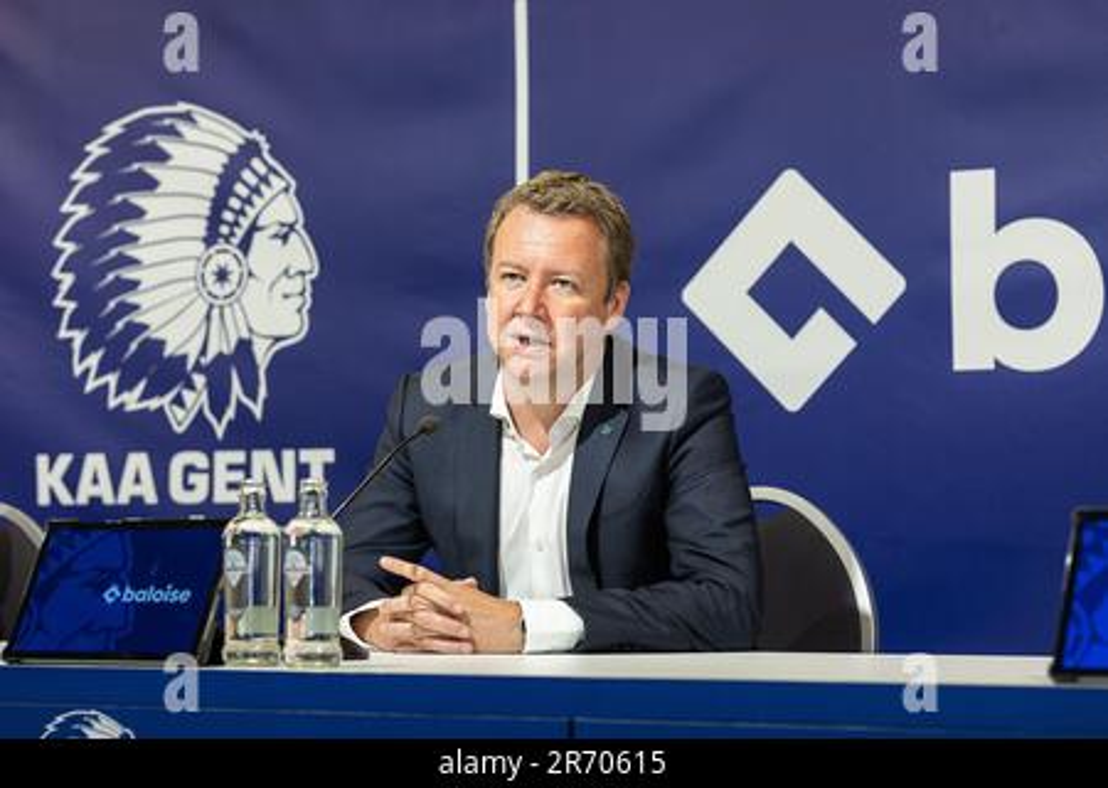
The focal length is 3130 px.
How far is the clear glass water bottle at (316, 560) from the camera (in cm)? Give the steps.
Opposite edges: (313, 478), (313, 667)
Physical size ≈ 17.4 cm
Size in pixels = 667 - 478 = 189 px
Distance = focal length * physical size / size in pixels = 3130 * 17.4 / 189 = 288.2 cm
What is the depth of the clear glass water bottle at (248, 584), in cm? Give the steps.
Opposite edges: (253, 479), (252, 665)
Physical size ≈ 17.1 cm
Size in pixels = sqrt((253 - 252)^2 + (665 - 479)^2) = 186 px
Distance = focal length * physical size / size in pixels = 3130 * 17.1 / 186 = 287.8 cm
